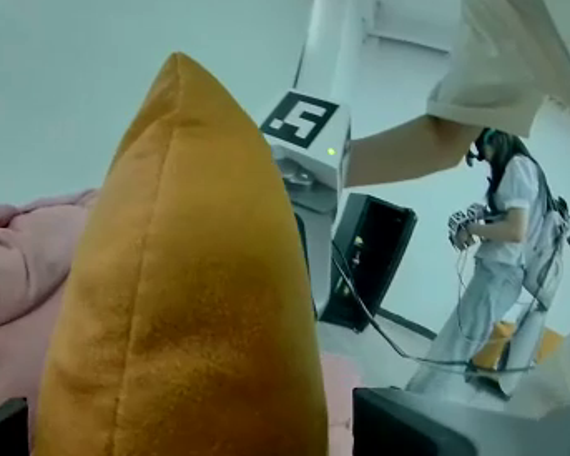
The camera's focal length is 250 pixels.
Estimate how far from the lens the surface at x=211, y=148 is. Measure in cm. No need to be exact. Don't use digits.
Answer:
Nine centimetres
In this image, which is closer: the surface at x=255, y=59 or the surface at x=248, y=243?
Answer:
The surface at x=248, y=243
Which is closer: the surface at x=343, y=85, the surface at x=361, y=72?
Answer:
The surface at x=343, y=85
